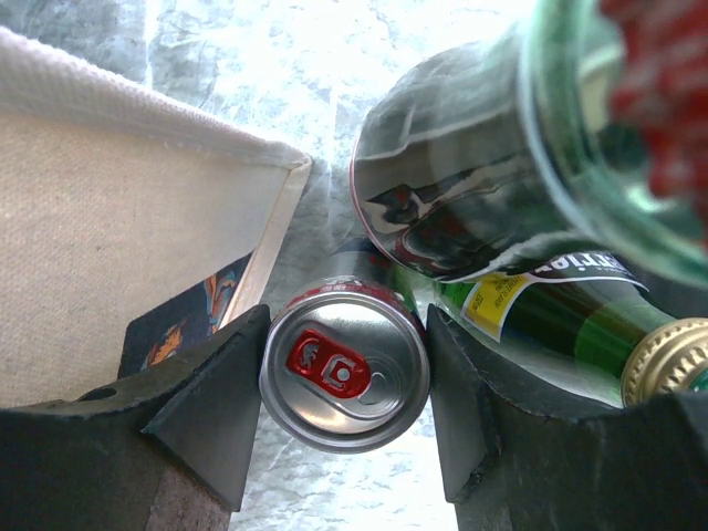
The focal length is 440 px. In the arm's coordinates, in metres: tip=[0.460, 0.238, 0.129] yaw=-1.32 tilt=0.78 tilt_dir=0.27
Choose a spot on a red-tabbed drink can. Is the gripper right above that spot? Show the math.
Red-tabbed drink can: pixel (343, 382)
Where the gripper would land: (347, 317)
Offset right in the image ≈ 0.001 m
Offset up in the image ≈ -0.014 m
Image right, in the arm's axes = (cos(yaw), sin(yaw)) = (cos(-1.32), sin(-1.32)) = (0.248, -0.969)
Image up, in the arm's axes = (-sin(yaw), cos(yaw)) = (0.969, 0.248)
Move = offset right · image right + offset up · image up = 0.001 · (0.248, -0.969) + (-0.014) · (0.969, 0.248) = (-0.013, -0.004) m
Target = tip + move = (0.460, 0.238) + (-0.013, -0.004) = (0.447, 0.234) m
Length of the move = √((-0.013)² + (-0.004)²) = 0.014 m
Lined up (within 0.02 m)? 0.014 < 0.02, so yes
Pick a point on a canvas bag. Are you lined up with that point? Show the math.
Canvas bag: pixel (122, 221)
Where the gripper would land: (347, 317)
Offset right in the image ≈ -0.043 m
Offset up in the image ≈ 0.032 m
Image right, in the arm's axes = (cos(yaw), sin(yaw)) = (cos(-1.32), sin(-1.32)) = (0.248, -0.969)
Image up, in the arm's axes = (-sin(yaw), cos(yaw)) = (0.969, 0.248)
Move = offset right · image right + offset up · image up = -0.043 · (0.248, -0.969) + 0.032 · (0.969, 0.248) = (0.020, 0.050) m
Target = tip + move = (0.460, 0.238) + (0.020, 0.050) = (0.480, 0.288) m
Length of the move = √(0.020² + 0.050²) = 0.054 m
Lined up (within 0.02 m)? 0.054 ≥ 0.02, so no
